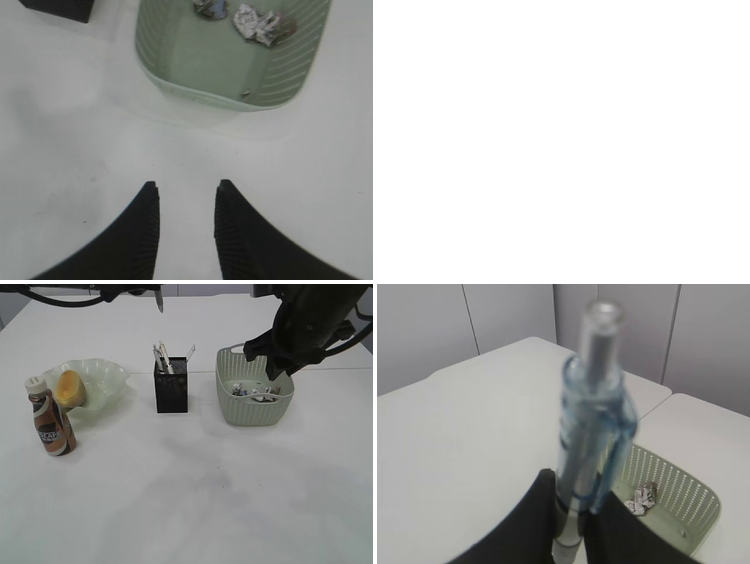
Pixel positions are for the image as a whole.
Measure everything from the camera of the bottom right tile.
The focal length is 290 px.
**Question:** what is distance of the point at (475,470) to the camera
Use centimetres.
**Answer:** ~56.1 centimetres

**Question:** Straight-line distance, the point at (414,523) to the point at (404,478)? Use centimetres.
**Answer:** ~11.4 centimetres

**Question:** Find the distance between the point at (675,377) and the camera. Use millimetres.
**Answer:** ~934 millimetres

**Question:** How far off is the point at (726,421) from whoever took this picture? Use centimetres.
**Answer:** ~65.1 centimetres

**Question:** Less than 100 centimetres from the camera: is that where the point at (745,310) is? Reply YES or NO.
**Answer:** YES

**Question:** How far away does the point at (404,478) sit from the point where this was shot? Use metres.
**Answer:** ~0.550 metres

